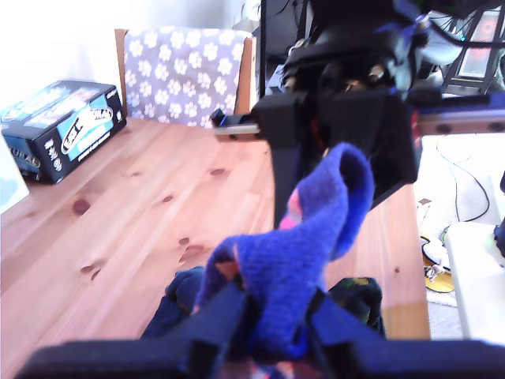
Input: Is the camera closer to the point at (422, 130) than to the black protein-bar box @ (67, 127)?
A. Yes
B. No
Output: A
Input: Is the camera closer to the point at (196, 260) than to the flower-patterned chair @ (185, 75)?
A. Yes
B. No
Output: A
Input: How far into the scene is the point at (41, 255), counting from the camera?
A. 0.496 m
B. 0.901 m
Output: A
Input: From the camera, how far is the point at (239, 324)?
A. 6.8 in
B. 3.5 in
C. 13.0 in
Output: B
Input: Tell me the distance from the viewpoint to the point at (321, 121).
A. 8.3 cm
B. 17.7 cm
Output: B
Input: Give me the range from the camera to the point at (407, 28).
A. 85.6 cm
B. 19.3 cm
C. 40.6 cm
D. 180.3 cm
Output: B
